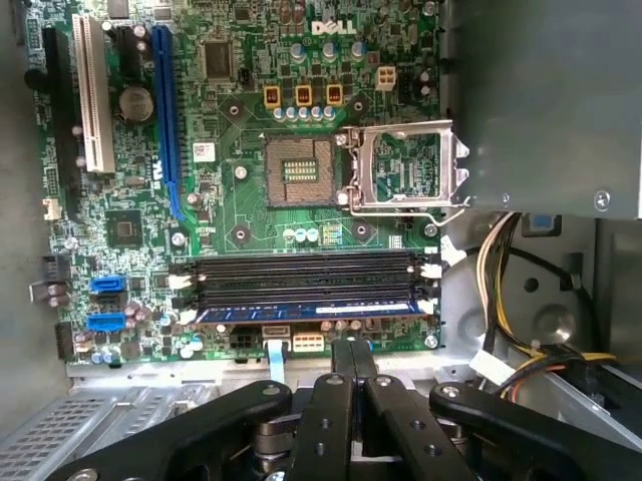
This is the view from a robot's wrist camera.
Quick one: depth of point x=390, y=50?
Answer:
~23.6 cm
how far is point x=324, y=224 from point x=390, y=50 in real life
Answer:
~11.2 cm
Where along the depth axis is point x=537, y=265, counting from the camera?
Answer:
~26.2 cm
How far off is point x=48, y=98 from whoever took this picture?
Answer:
~23.4 cm
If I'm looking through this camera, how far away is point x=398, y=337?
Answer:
~25.7 cm
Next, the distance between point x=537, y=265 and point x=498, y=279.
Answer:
~3.3 cm
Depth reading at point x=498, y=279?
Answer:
~25.2 cm
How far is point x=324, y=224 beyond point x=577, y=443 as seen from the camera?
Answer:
~16.4 cm
